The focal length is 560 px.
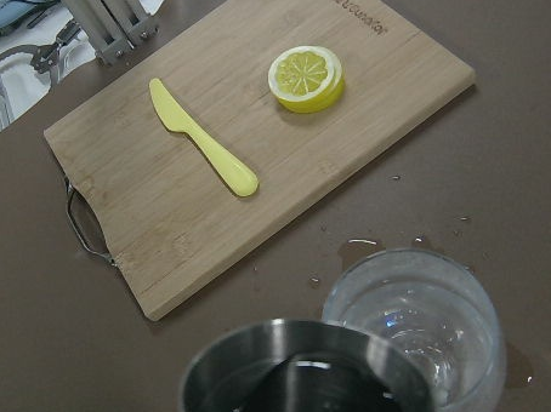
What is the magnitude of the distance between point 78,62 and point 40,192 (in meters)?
0.263

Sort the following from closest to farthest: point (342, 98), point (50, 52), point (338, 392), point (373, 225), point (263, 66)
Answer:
point (338, 392), point (373, 225), point (342, 98), point (263, 66), point (50, 52)

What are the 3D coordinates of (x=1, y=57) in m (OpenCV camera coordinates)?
(-0.397, -0.216, 0.798)

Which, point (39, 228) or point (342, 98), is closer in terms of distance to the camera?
point (342, 98)

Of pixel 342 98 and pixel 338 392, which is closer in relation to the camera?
pixel 338 392

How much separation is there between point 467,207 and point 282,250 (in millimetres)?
144

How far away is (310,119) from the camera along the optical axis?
47.8 cm

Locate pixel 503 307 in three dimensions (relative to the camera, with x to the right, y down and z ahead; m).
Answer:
(0.154, 0.069, 0.392)

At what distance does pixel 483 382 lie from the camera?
22.4 centimetres

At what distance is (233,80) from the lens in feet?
1.700

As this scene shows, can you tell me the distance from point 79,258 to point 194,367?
314 millimetres

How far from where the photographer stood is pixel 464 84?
0.464m

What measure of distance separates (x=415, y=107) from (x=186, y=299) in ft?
0.790

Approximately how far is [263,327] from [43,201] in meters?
0.380

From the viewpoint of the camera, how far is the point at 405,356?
0.696 feet

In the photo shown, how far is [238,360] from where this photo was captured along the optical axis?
225 mm

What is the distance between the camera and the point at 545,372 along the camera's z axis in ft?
1.209

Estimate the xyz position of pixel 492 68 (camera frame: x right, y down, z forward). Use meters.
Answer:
(0.179, -0.114, 0.474)

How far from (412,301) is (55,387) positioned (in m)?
0.333

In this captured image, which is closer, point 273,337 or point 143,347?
point 273,337

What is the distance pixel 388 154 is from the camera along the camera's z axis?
1.520 ft

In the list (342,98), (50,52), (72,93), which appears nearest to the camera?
(342,98)

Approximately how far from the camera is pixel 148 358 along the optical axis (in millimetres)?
439
